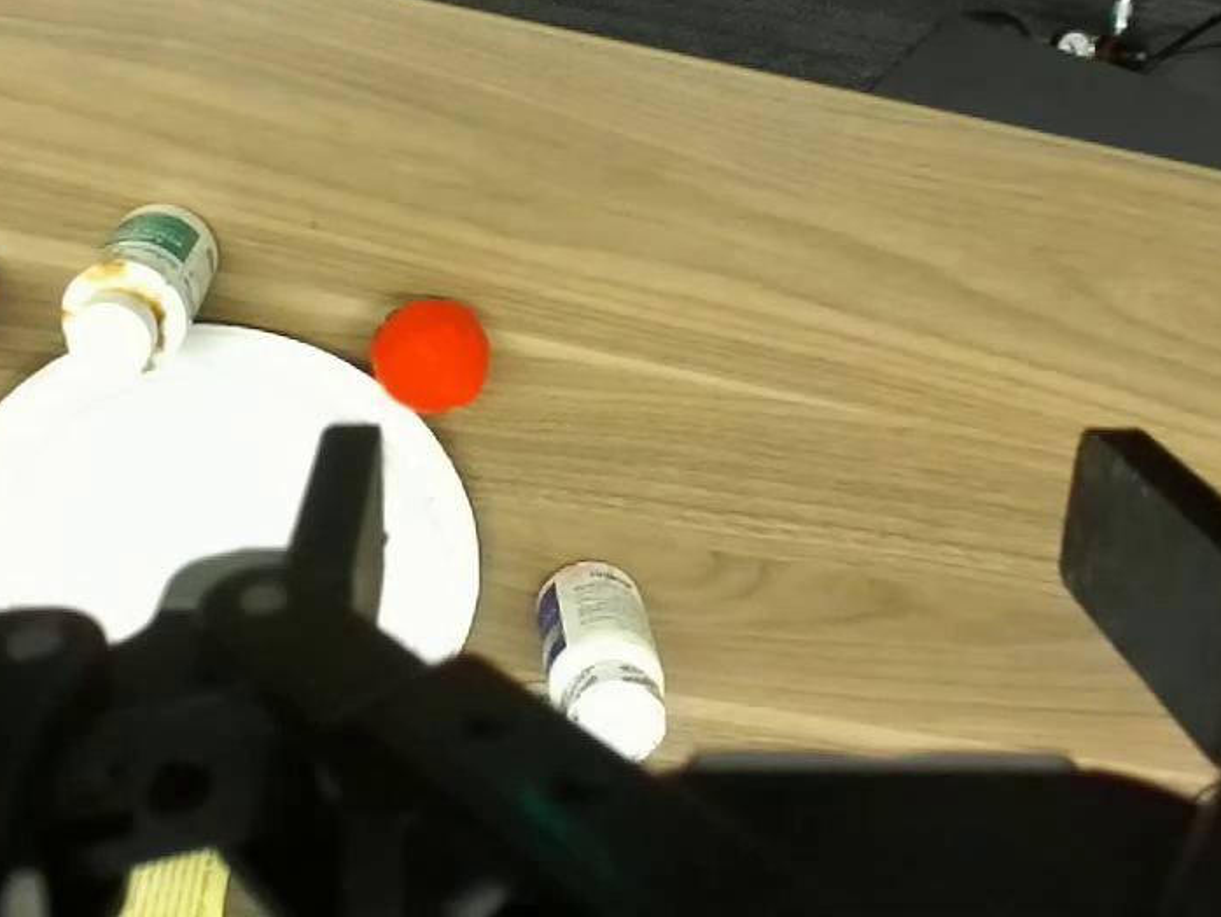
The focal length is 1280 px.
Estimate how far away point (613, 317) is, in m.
0.528
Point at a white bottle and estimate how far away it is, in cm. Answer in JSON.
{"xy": [602, 665], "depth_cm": 49.7}
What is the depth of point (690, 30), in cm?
140.0
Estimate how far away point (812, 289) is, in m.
0.526
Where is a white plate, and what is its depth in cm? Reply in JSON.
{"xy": [128, 476], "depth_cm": 53.7}
